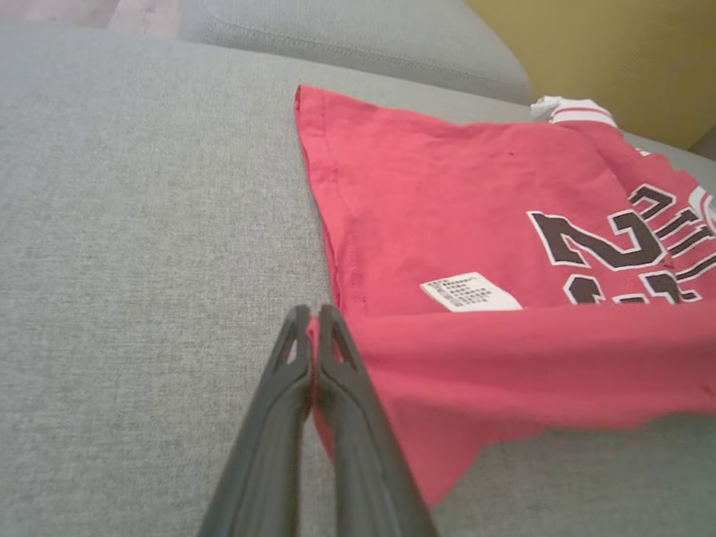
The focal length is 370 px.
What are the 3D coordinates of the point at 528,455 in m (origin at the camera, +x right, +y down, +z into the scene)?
(0.072, 0.080, 0.159)

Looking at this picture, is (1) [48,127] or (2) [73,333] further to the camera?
(1) [48,127]

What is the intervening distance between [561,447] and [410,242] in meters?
0.12

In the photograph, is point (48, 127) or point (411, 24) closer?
point (48, 127)

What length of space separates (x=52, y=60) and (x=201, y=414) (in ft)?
0.91

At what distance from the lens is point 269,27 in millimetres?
460

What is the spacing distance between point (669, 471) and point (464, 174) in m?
0.20

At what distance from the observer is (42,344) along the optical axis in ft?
0.39

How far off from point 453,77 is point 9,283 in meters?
0.59

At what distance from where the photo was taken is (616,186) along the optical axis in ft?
0.88

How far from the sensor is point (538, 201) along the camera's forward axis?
26.4 centimetres

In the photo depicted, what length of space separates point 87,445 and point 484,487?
14.7 centimetres

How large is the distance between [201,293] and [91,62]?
22.0 cm

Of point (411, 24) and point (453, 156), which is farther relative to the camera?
point (411, 24)

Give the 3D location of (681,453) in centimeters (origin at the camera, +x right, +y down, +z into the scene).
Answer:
(15.9, 9.1, 18.7)

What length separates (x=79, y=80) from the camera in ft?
0.72

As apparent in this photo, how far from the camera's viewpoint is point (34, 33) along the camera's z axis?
251 mm

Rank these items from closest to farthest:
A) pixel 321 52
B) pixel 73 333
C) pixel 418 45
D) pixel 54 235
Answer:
pixel 73 333
pixel 54 235
pixel 321 52
pixel 418 45

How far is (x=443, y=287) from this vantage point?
184mm

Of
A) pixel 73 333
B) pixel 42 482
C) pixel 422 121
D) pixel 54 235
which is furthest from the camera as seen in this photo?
pixel 422 121

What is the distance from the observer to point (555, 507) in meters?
0.15

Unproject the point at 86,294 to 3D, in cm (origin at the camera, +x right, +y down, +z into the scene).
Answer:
(-11.0, 1.0, 13.4)

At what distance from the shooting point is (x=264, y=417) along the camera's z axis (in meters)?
0.07
